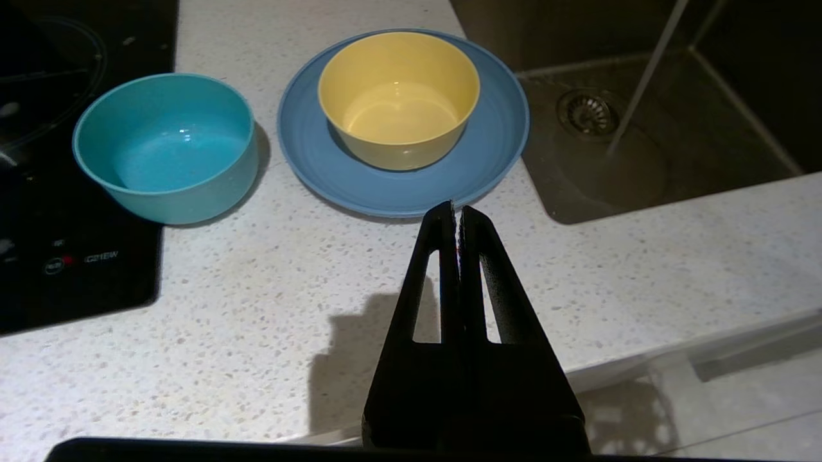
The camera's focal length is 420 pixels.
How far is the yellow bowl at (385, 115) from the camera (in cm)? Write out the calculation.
Real size ≈ 12.3 cm
Edge pixels: (362, 160), (427, 34)
Size in pixels = √((427 − 362)² + (160 − 34)²) = 142 px
Distance = focal length × real size ÷ size in pixels = 420 × 12.3 ÷ 142 = 36.4 cm
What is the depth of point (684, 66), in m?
0.703
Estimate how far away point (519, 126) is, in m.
0.340
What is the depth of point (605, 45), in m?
0.692
